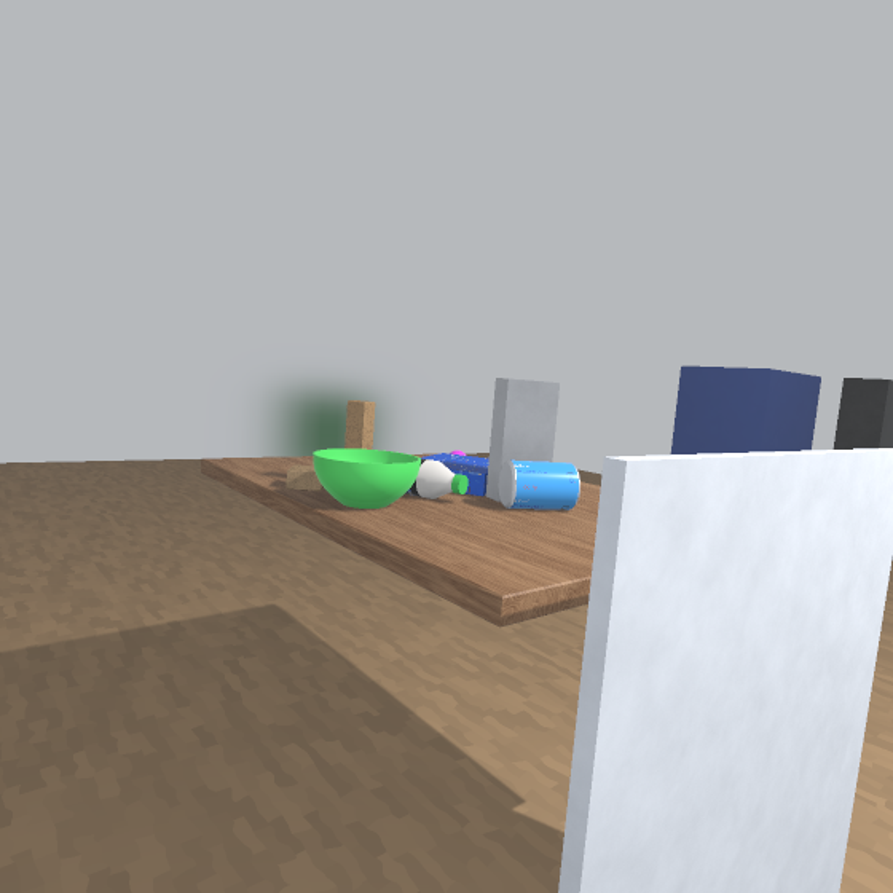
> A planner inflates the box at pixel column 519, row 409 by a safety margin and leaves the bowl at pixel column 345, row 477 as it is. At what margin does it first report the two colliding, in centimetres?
14.5 centimeters
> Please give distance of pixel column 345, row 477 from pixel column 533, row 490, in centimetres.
28.3 centimeters
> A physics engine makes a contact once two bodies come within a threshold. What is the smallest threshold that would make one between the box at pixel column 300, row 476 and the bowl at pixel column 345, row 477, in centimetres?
3.5 centimeters
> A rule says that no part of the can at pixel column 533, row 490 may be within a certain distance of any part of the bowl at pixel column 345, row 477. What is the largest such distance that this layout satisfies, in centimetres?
13.6 centimeters
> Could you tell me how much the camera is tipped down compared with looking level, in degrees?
6 degrees
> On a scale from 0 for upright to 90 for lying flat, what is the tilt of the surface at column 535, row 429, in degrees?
0 degrees
